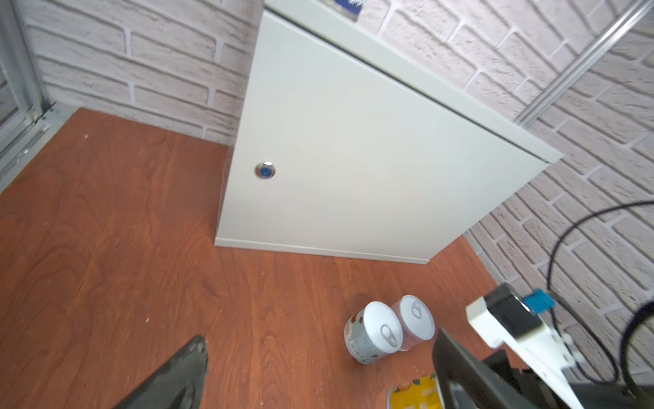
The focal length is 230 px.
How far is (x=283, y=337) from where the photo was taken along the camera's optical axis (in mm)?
358

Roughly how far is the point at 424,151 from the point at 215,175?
1.369ft

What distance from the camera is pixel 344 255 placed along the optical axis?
1.685ft

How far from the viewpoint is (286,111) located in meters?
0.259

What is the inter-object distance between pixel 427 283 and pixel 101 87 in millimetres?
831

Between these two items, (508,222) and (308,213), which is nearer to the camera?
(308,213)

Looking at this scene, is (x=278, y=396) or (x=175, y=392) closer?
(x=175, y=392)

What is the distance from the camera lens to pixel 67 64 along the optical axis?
432mm

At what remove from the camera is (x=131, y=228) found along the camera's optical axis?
0.361 meters

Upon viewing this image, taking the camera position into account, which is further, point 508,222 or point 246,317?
point 508,222

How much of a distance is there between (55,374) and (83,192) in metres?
0.245

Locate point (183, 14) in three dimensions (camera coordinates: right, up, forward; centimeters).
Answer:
(-25.0, 33.9, 41.8)

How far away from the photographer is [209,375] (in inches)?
11.47

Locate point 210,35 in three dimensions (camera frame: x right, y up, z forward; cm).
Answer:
(-21.6, 32.3, 44.7)

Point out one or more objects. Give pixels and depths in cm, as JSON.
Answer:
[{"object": "yellow can", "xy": [414, 392], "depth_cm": 24.8}, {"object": "pink can", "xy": [414, 322], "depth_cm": 41.0}, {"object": "grey counter", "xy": [353, 142], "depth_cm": 30.5}, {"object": "pale blue can", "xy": [371, 333], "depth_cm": 35.7}]

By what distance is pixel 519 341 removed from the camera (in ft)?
0.632

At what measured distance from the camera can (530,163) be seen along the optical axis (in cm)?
40.8

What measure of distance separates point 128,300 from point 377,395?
386 millimetres
